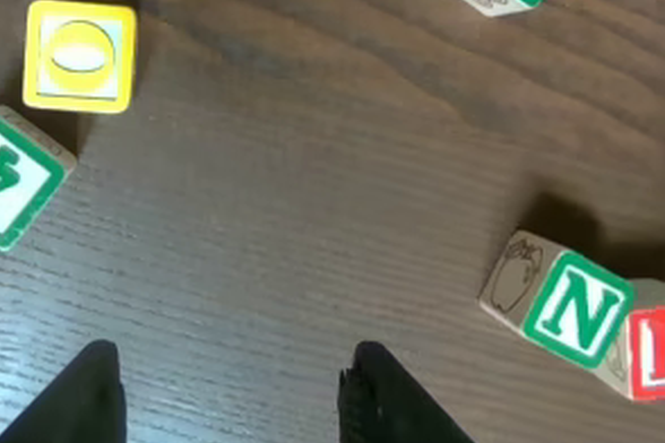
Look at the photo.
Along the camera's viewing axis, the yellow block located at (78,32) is 8 in out.
